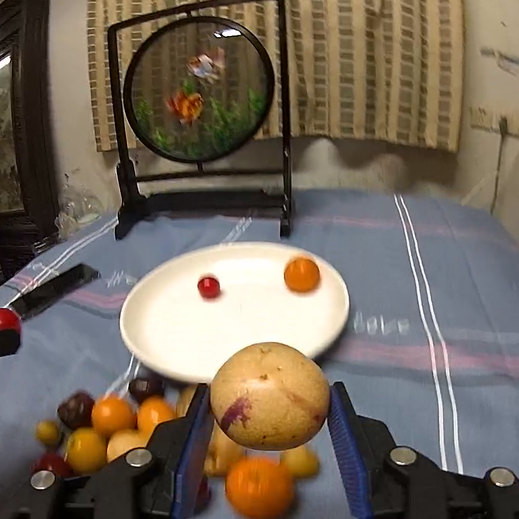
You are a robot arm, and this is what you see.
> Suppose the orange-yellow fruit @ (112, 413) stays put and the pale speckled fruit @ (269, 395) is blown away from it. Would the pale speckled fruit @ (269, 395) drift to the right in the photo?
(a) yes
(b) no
(a) yes
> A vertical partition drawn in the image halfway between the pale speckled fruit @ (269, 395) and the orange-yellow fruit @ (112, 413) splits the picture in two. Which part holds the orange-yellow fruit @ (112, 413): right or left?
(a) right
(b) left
(b) left
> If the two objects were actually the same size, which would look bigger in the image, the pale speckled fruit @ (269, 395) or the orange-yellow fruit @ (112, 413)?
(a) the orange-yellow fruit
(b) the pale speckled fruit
(b) the pale speckled fruit
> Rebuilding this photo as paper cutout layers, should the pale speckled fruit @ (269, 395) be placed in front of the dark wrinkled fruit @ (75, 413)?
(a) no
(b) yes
(b) yes
